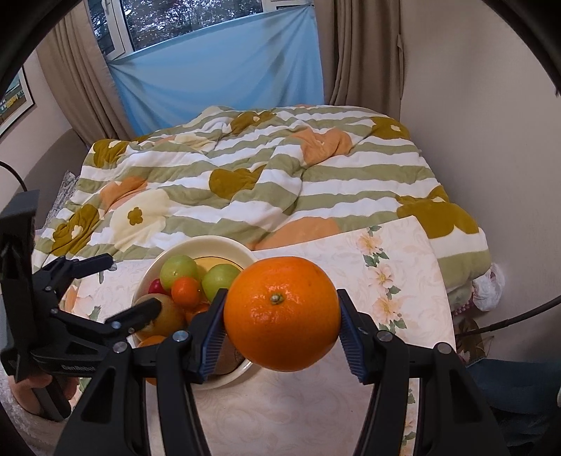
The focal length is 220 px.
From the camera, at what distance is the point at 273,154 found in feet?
2.210

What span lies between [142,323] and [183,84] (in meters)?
1.443

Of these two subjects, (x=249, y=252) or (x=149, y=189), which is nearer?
(x=249, y=252)

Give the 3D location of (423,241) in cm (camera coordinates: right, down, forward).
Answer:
(20.6, 0.3, 26.4)

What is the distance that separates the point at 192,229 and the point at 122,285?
0.303 metres

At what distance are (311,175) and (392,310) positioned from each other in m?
0.532

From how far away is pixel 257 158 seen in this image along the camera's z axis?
730 millimetres

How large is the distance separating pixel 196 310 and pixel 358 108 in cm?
118.1

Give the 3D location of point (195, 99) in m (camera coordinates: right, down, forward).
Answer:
(-0.551, -0.899, 1.089)

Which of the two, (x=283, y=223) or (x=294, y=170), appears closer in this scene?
(x=283, y=223)

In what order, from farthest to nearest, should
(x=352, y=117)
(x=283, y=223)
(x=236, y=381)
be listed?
1. (x=352, y=117)
2. (x=283, y=223)
3. (x=236, y=381)

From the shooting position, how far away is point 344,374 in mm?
200

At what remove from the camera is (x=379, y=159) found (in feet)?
2.154

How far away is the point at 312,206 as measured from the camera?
23.00 inches

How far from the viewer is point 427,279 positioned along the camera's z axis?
23.7 cm

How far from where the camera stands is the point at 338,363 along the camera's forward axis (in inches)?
8.20

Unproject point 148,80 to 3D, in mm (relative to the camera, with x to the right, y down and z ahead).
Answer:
(-859, -1028, 896)

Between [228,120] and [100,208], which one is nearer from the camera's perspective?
[100,208]

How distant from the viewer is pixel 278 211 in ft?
1.766

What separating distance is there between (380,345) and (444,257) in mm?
435

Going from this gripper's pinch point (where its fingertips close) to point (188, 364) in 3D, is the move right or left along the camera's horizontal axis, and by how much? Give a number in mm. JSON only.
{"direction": "left", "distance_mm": 34}

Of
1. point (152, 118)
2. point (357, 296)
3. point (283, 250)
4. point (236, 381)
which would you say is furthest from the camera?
point (152, 118)

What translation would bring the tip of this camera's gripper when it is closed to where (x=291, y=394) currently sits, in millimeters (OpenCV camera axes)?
(10, 135, 65)

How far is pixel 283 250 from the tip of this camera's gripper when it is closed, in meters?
0.198

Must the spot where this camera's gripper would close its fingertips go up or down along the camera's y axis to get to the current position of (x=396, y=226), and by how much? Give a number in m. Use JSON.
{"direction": "up", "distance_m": 0.056}

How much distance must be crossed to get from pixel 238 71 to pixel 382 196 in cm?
112.7

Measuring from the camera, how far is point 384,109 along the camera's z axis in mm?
1035
